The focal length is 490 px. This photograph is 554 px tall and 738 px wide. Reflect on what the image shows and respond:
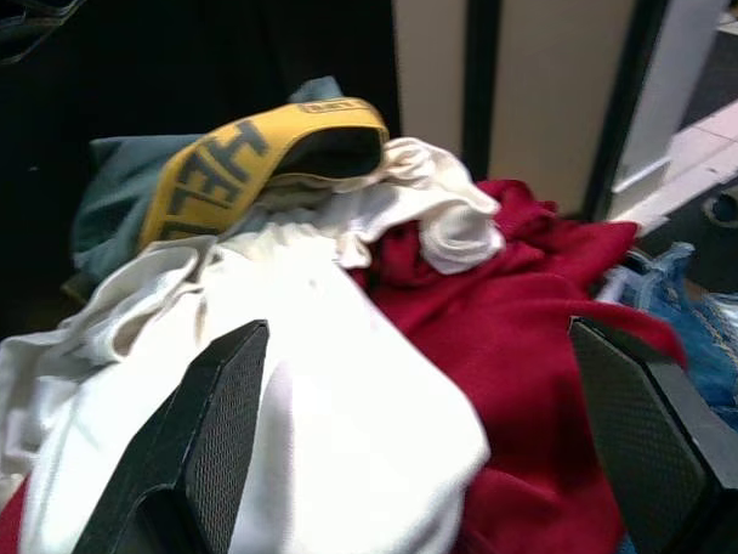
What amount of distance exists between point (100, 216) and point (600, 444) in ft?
0.657

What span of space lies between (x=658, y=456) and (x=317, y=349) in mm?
92

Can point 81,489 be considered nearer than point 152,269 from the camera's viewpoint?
Yes

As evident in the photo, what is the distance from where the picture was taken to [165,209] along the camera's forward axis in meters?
0.181

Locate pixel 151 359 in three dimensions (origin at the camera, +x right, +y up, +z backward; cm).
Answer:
(-6.7, -2.5, -15.0)

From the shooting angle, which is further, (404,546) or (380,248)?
(380,248)

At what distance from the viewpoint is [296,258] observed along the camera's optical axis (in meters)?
0.183

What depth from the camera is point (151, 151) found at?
19.8 cm

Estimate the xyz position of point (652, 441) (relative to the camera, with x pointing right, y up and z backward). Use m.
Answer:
(0.046, -0.027, -0.079)

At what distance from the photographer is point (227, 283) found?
17.3 centimetres

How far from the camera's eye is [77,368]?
0.178m

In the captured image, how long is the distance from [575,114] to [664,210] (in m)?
0.379

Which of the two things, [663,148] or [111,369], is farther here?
[663,148]

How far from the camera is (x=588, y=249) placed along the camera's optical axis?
235 millimetres

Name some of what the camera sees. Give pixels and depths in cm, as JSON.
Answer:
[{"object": "white garment", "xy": [284, 436], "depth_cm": 12.2}]

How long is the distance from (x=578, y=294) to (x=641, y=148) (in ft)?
3.091

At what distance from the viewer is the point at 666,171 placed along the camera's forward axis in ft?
3.645

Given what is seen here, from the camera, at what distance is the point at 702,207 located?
1.087m
